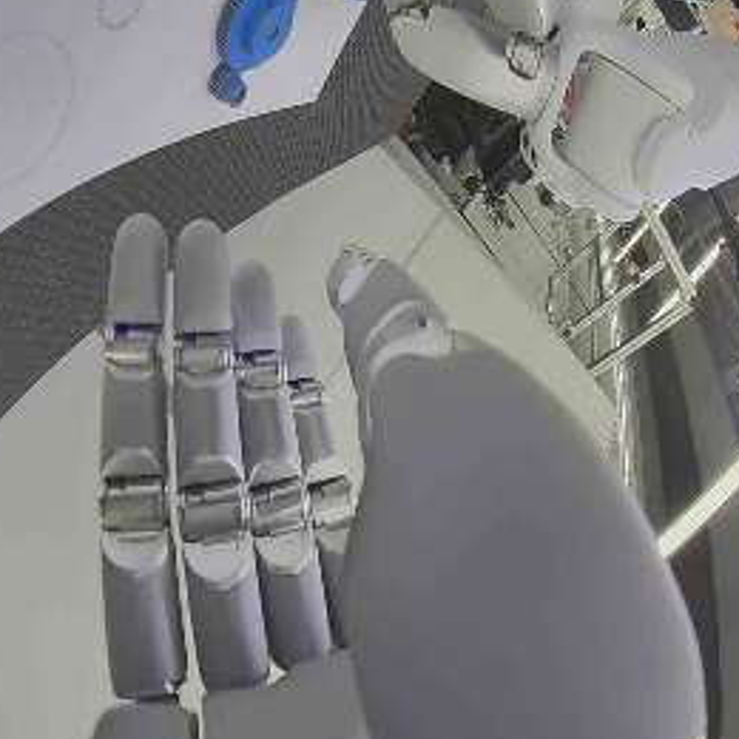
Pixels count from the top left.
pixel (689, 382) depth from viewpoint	253 cm
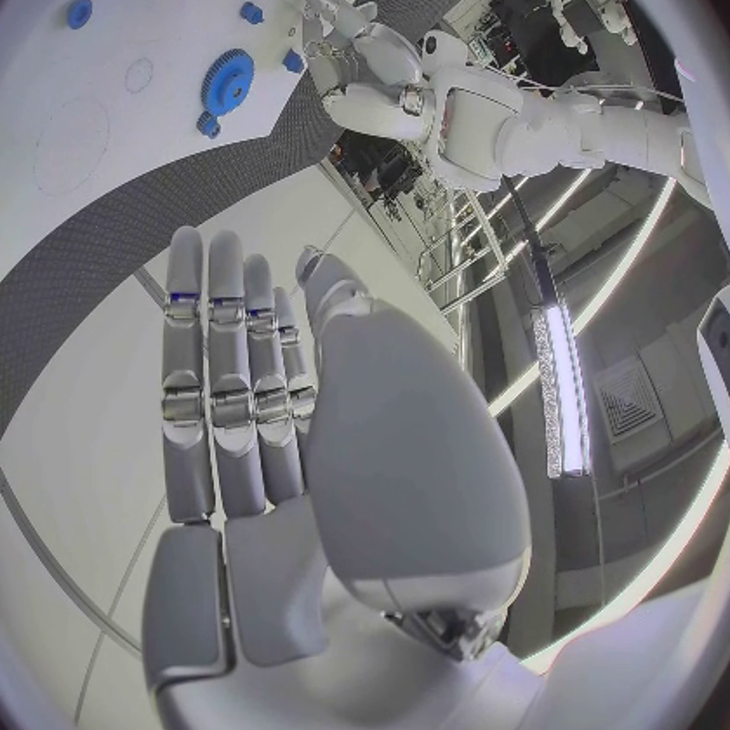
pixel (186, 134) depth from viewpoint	13 cm
